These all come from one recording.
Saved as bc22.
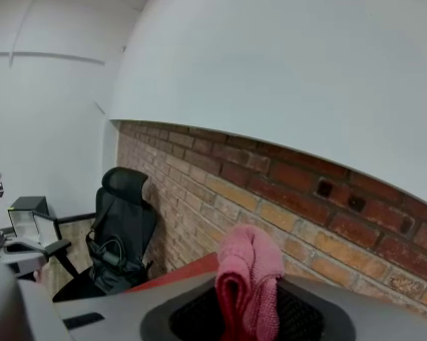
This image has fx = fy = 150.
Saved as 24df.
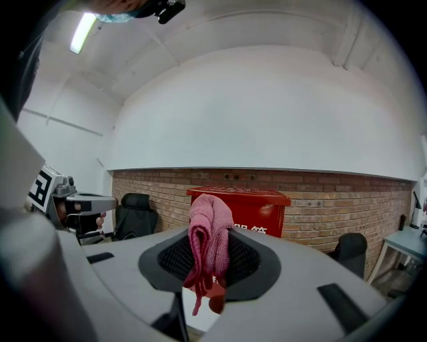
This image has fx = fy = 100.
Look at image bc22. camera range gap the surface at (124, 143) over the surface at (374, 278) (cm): 144.9
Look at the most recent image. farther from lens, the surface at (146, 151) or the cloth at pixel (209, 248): surface at (146, 151)
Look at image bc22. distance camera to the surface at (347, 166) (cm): 15.5
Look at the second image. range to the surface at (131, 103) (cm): 138.5
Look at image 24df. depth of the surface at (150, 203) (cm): 104.8
